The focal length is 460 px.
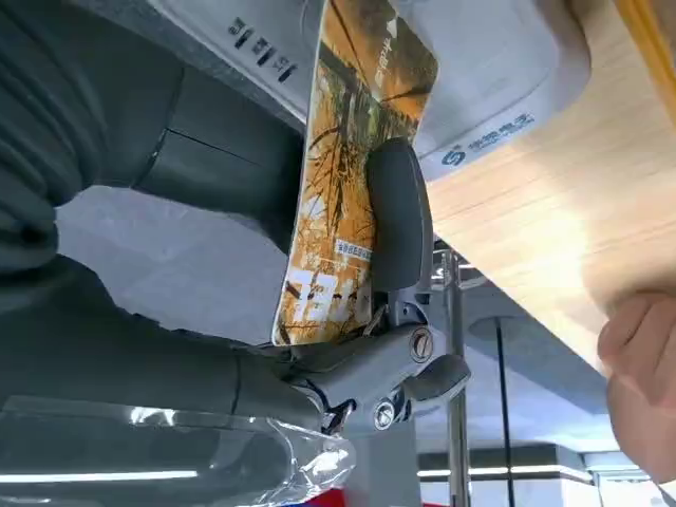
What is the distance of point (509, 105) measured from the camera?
155mm

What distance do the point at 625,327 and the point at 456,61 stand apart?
0.859 feet

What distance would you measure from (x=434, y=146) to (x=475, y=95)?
0.079ft

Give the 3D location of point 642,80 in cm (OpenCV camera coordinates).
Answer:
(11.9, -6.7, 16.8)

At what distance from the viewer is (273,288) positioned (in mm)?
2189

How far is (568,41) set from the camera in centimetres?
14.3

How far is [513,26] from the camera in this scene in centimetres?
14.0

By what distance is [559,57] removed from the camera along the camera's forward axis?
0.144m

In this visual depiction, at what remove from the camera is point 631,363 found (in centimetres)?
30.7

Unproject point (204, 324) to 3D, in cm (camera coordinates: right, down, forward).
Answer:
(-73.7, 39.8, 260.8)

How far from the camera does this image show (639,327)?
30.5 cm

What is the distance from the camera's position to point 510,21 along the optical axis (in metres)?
0.139

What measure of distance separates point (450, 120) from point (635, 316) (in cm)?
24.5

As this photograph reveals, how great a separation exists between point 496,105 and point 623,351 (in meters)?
0.249

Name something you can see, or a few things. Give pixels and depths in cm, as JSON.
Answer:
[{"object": "white card reader", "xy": [496, 63], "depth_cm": 14.8}]
